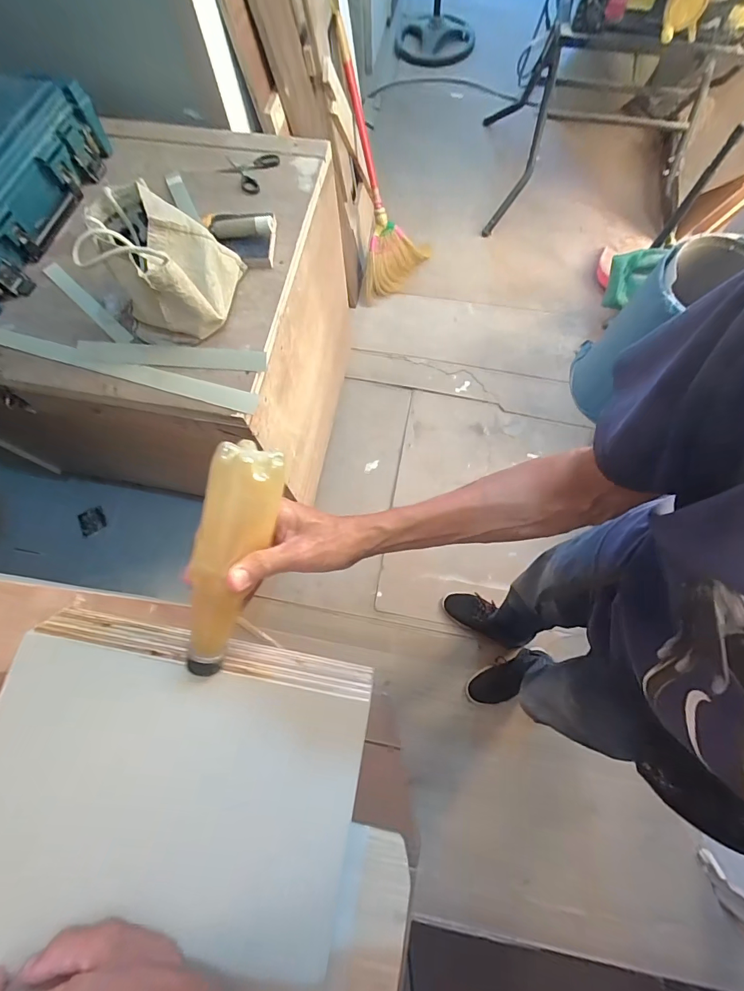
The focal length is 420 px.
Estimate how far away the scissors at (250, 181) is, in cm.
86.4
